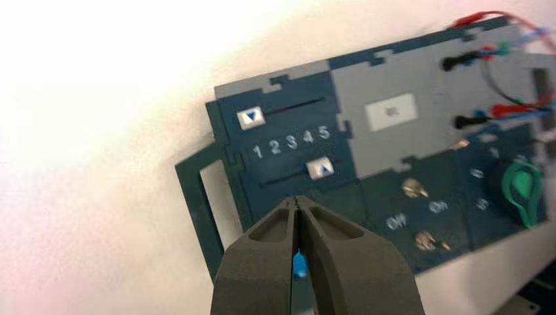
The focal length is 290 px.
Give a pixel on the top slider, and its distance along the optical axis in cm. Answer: (x=250, y=119), 22 cm
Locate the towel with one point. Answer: not in this picture
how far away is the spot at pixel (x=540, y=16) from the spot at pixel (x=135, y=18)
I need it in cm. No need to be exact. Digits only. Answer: 52
